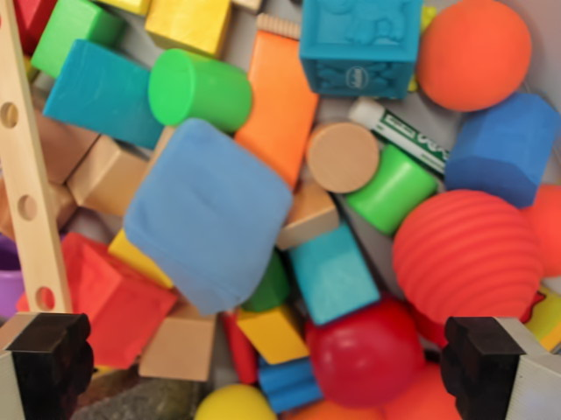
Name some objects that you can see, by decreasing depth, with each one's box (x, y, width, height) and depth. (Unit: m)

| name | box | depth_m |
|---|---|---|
| blue foam block | [259, 358, 64, 56] | 0.313 |
| yellow wooden block | [238, 304, 71, 60] | 0.297 |
| blue foam block | [289, 222, 91, 103] | 0.281 |
| orange wooden block | [67, 136, 80, 80] | 0.279 |
| orange wooden block | [235, 31, 83, 158] | 0.277 |
| yellow wooden block | [109, 229, 65, 59] | 0.270 |
| green cylinder block | [346, 145, 91, 90] | 0.270 |
| orange wooden block | [276, 177, 63, 73] | 0.259 |
| red wooden block | [62, 233, 115, 135] | 0.253 |
| yellow wooden block | [146, 0, 85, 57] | 0.251 |
| blue foam block | [445, 93, 116, 115] | 0.246 |
| blue foam block | [44, 40, 119, 109] | 0.244 |
| green cylinder block | [148, 49, 104, 83] | 0.240 |
| teal wooden block | [32, 0, 92, 78] | 0.237 |
| red wooden block | [14, 0, 43, 56] | 0.236 |
| red ridged ball | [394, 190, 149, 134] | 0.231 |
| orange ball | [417, 0, 115, 112] | 0.227 |
| blue foam block | [124, 119, 168, 195] | 0.218 |
| blue foam block | [300, 0, 123, 98] | 0.209 |

